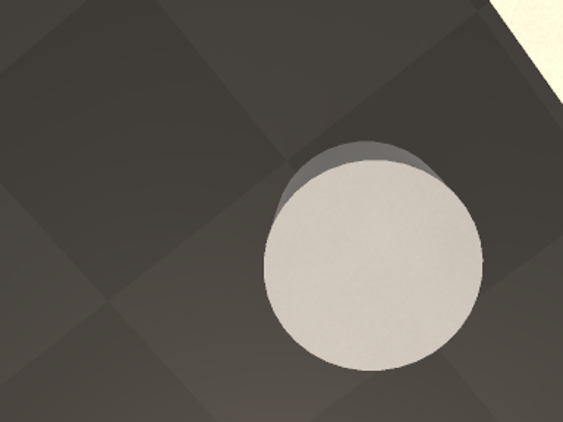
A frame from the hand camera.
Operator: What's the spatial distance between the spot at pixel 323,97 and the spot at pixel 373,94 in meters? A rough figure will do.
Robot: 0.01 m
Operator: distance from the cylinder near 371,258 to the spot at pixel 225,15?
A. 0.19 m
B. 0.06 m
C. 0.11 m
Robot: B
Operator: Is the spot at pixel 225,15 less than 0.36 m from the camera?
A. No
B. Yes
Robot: B
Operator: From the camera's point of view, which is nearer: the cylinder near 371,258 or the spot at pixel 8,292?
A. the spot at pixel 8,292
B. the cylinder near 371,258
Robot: B
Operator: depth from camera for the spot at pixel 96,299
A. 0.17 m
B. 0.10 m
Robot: A
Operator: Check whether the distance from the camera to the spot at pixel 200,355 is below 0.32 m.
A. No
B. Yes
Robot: B
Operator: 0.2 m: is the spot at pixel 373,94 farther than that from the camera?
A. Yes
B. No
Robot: B
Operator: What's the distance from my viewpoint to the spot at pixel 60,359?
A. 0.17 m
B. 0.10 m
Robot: A
